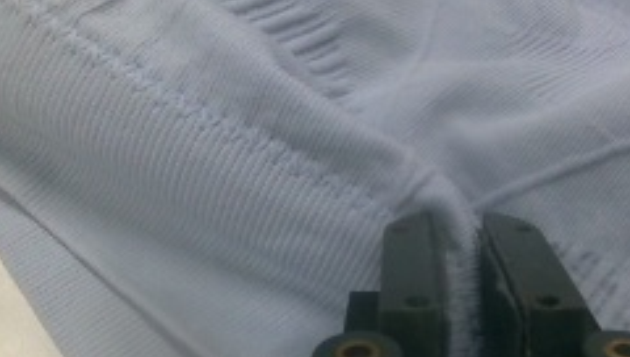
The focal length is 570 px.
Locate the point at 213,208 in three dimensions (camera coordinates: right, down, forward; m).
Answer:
(-0.018, 0.006, 0.111)

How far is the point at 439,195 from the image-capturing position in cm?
10.5

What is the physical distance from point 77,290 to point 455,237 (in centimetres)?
6.7

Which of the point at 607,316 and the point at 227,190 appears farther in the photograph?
the point at 227,190

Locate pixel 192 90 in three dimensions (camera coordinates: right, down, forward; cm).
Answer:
(-2.5, -1.8, 12.8)

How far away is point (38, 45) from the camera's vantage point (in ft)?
0.460

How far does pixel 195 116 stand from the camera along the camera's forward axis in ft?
0.403

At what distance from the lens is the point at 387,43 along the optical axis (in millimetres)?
155

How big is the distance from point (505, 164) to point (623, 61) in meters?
0.050

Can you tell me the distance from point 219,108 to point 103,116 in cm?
2.3

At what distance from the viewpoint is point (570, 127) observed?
0.114 meters

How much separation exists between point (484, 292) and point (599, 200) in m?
0.036

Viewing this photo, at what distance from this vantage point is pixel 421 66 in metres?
0.148

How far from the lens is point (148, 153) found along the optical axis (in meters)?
0.118

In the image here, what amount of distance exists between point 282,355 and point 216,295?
0.018 metres

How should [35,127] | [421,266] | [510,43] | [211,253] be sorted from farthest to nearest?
[510,43], [35,127], [211,253], [421,266]

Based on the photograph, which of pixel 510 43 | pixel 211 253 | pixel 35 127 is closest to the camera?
pixel 211 253

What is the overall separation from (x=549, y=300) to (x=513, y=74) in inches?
3.09

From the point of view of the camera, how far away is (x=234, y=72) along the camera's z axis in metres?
0.129

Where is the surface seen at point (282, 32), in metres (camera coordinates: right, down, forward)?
(-0.008, -0.037, 0.154)

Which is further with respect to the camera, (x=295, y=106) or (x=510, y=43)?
(x=510, y=43)

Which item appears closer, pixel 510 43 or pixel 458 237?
pixel 458 237

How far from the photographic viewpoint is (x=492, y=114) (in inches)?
5.00
